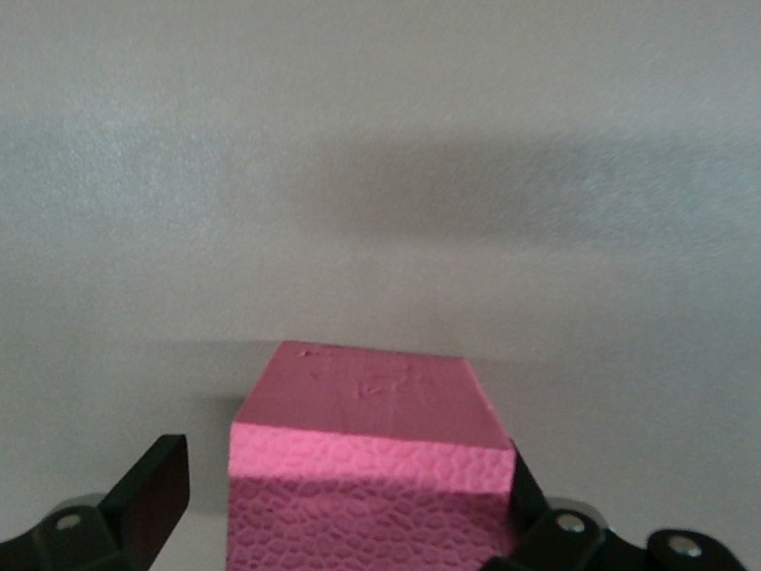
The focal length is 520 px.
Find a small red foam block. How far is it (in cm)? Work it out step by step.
Pixel: (374, 456)
Opposite edges: (229, 463), (512, 470)
Size in pixels = √((512 − 229)² + (470 − 463)²) = 283 px
Actual size ≈ 6.1 cm
Depth = focal length × actual size ÷ size in pixels = 520 × 6.1 ÷ 283 = 11.2 cm
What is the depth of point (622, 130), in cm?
15.6
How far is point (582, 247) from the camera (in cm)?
16.2
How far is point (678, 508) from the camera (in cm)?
17.6
